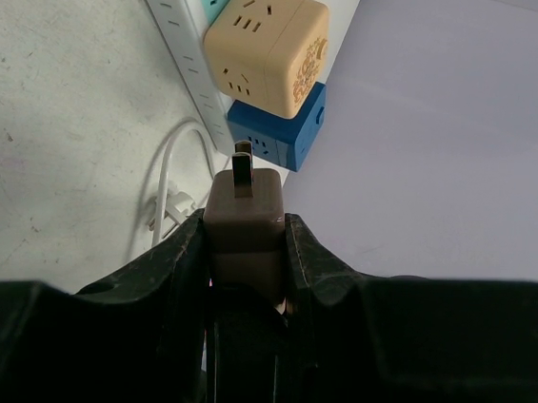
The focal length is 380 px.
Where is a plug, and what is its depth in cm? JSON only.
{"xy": [244, 218], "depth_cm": 11.9}
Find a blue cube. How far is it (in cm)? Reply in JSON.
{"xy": [280, 141], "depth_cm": 28.1}
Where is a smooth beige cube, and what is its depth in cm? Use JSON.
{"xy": [267, 41], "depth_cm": 20.7}
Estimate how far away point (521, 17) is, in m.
0.70
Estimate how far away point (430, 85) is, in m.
0.72
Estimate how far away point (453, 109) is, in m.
0.71
